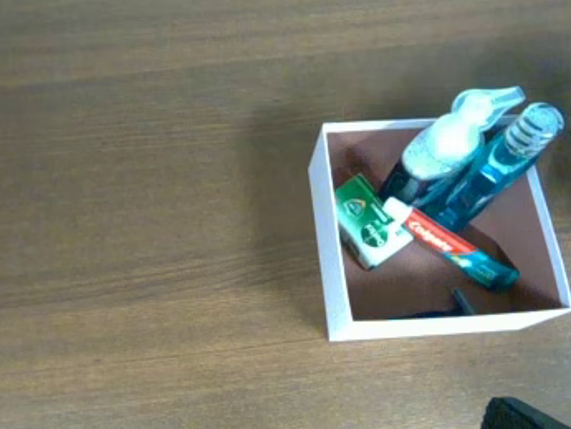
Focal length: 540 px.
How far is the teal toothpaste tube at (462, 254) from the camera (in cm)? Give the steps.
Actual span ≈ 14.5 cm
Edge pixels: (384, 207), (510, 284)
Span in the image = sqrt((510 - 384)^2 + (284 - 207)^2) = 148 px
Depth = focal length * actual span / span in the image = 540 * 14.5 / 148 = 52.9 cm
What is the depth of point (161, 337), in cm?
53.2
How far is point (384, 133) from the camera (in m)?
0.52
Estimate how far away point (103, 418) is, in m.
0.51
